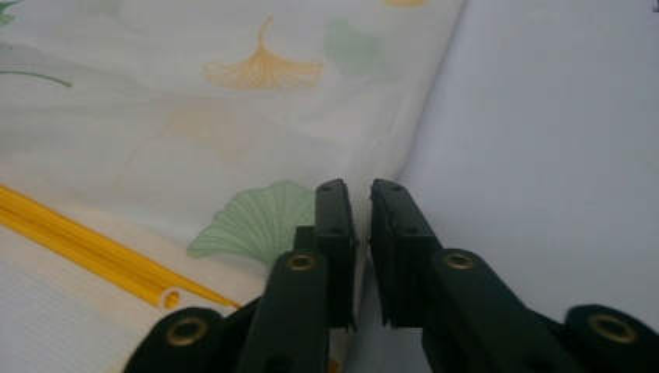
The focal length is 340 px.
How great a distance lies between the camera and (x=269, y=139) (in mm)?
162

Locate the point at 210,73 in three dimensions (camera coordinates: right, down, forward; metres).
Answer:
(-0.065, -0.062, 0.185)

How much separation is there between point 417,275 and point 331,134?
0.330ft

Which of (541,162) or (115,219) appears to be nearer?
(115,219)

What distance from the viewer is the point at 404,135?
16.2cm

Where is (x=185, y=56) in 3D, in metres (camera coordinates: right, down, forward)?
(-0.082, -0.074, 0.193)

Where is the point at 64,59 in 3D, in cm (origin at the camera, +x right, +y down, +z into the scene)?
(-15.1, -7.2, 19.1)

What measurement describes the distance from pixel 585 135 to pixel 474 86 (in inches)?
2.38

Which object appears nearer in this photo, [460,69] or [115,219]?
[115,219]

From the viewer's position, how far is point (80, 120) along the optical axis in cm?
16.5

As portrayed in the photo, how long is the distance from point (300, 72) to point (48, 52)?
148 mm

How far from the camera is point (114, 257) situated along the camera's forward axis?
0.112m

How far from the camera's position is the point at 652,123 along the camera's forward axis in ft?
0.578

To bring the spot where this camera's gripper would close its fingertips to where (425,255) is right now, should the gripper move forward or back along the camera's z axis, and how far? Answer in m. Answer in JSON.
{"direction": "back", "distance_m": 0.037}

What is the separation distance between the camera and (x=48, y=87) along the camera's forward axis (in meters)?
0.180

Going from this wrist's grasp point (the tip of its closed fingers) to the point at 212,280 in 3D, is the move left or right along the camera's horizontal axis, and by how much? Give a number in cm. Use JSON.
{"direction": "left", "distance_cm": 4.6}

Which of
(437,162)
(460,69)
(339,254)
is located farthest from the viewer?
(460,69)

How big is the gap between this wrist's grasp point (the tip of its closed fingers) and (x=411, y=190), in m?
0.046

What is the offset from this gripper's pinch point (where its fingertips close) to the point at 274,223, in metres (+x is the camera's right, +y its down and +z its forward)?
(-0.029, 0.007, 0.014)

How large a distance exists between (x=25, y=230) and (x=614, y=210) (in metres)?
0.241

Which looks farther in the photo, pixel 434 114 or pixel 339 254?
pixel 434 114

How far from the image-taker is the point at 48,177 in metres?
0.140

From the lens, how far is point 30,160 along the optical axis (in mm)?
146

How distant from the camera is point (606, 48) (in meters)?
0.206

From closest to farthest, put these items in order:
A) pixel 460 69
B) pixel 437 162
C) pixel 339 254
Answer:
pixel 339 254
pixel 437 162
pixel 460 69

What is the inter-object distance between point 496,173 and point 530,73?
79 millimetres

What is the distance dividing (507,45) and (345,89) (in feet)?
0.364
